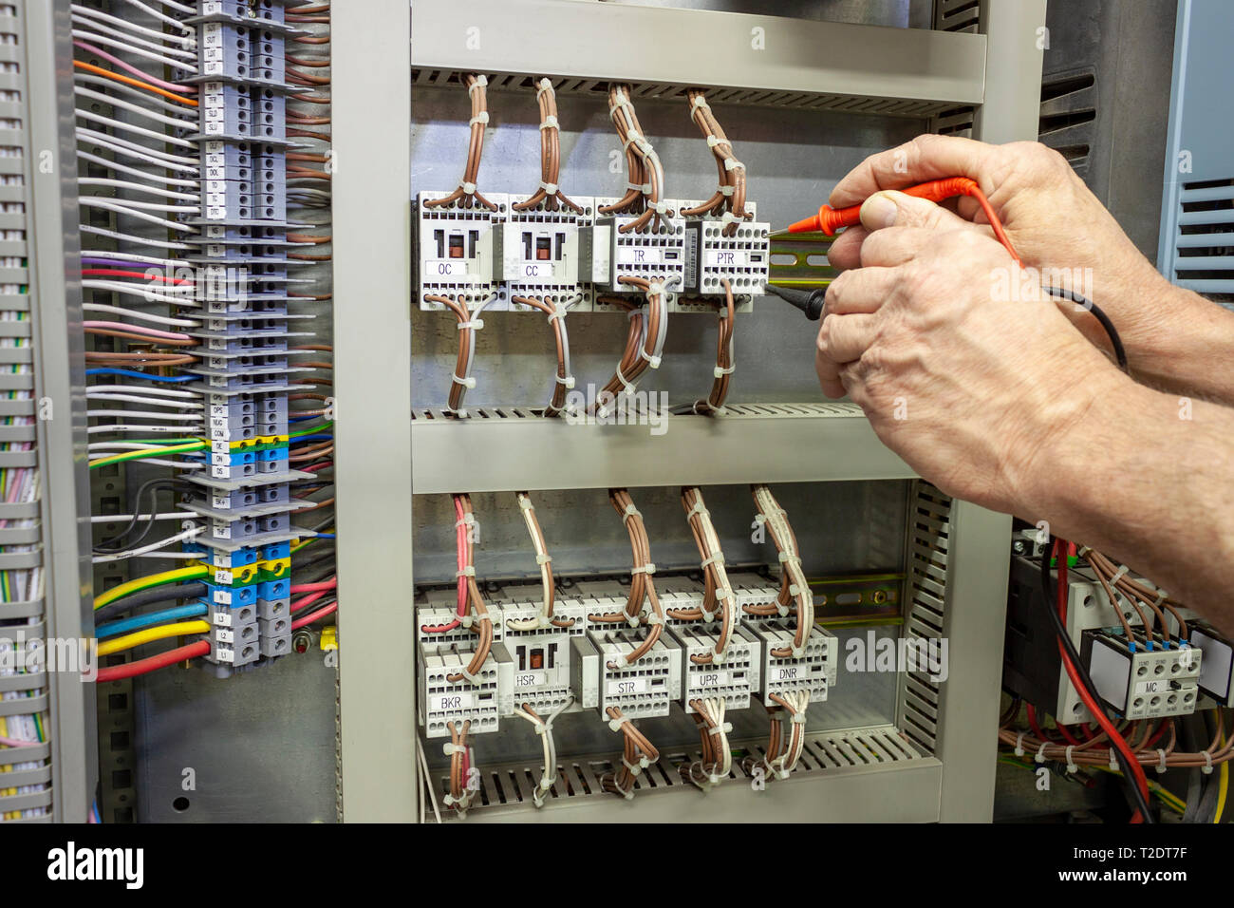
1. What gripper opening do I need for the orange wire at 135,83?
approx. 0.3 centimeters
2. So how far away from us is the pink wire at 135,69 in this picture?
approx. 62.1 centimeters
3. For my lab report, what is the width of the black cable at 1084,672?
approx. 0.4 centimeters
